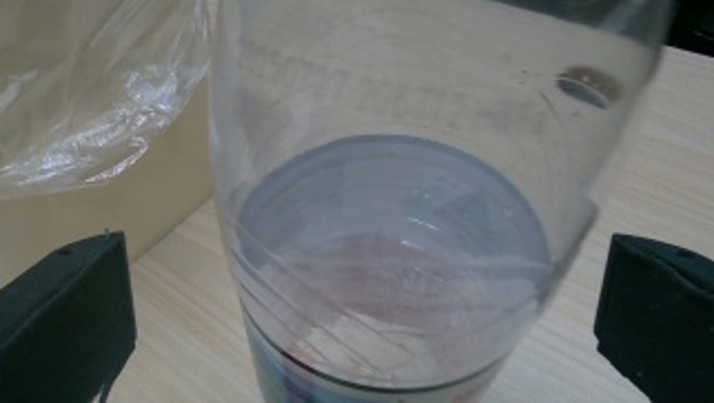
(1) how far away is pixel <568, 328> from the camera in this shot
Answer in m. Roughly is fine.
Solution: 0.22 m
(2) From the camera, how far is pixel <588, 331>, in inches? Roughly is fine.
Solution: 9 in
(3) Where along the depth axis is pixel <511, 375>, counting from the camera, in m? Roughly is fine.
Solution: 0.21 m
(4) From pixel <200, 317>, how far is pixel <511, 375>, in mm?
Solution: 141 mm
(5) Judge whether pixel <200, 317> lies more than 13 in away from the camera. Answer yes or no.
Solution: no
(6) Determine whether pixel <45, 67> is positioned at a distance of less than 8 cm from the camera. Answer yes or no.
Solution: no
